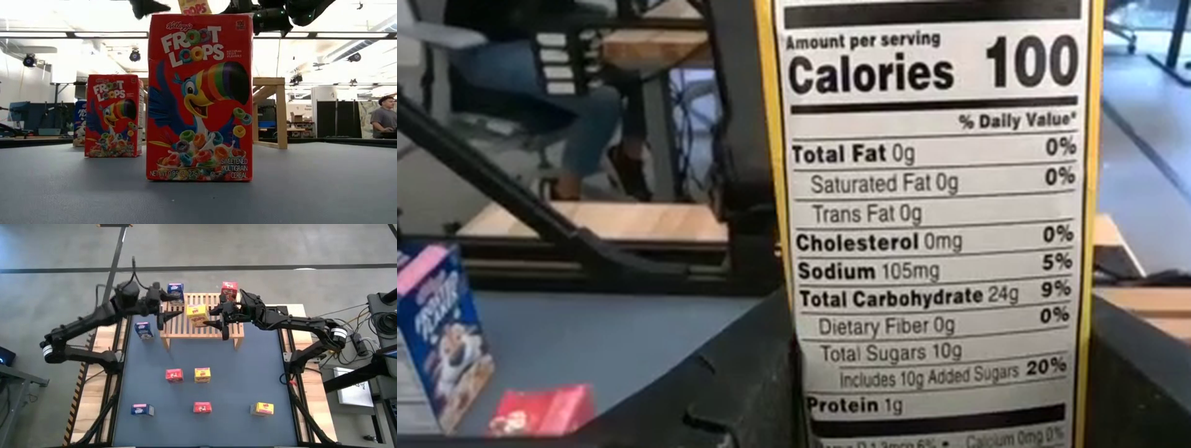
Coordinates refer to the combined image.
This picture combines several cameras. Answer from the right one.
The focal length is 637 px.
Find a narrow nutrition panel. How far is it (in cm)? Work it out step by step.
Pixel: (925, 187)
Opposite edges: (779, 204), (1092, 204)
Apparent size = 1092 − 779 = 313 px
Actual size ≈ 3.8 cm
Distance = focal length × actual size / apparent size = 637 × 3.8 / 313 = 7.7 cm
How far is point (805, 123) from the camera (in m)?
0.075
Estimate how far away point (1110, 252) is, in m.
0.615
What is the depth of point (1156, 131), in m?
3.338
